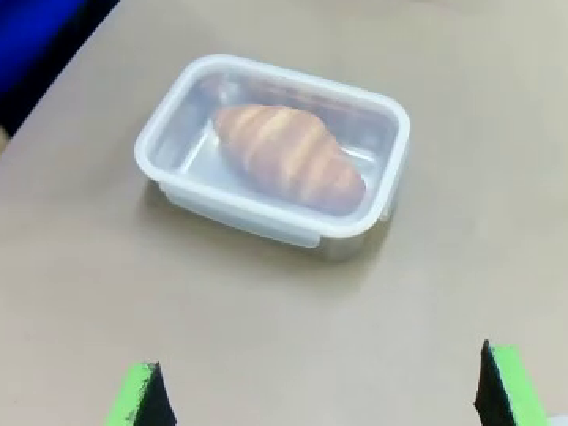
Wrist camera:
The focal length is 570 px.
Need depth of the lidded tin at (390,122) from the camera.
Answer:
44.0 cm
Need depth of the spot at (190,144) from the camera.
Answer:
47.5 cm
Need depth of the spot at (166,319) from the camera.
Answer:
41.1 cm
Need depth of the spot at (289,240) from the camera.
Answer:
43.3 cm
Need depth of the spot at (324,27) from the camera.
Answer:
57.3 cm
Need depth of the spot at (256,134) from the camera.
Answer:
44.6 cm
